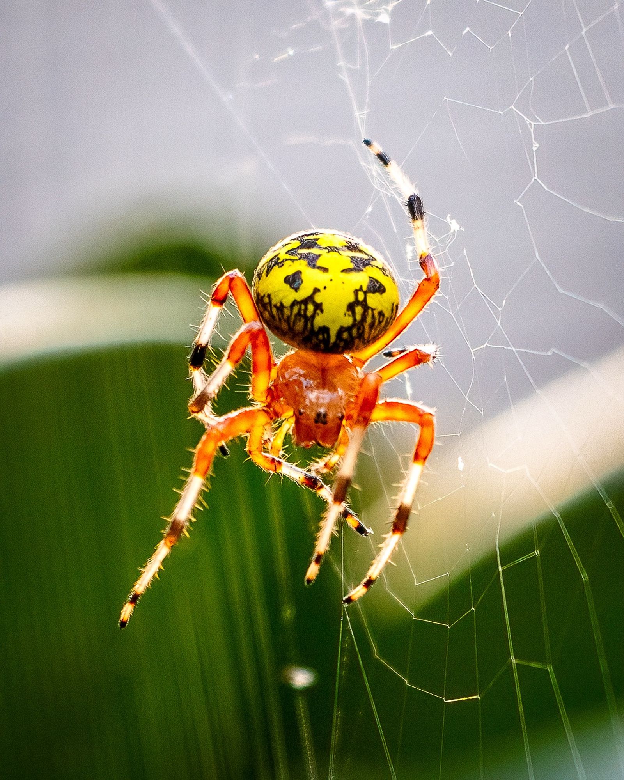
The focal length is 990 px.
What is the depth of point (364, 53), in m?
0.078
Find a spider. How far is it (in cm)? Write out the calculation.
Pixel: (310, 376)
Edge pixels: (123, 626), (392, 162)
Apparent size = sqrt((392 - 123)^2 + (626 - 162)^2) = 536 px
True size ≈ 3.6 cm
Distance = focal length * true size / apparent size = 990 * 3.6 / 536 = 6.6 cm
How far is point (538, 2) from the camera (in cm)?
6.8
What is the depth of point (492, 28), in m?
0.071
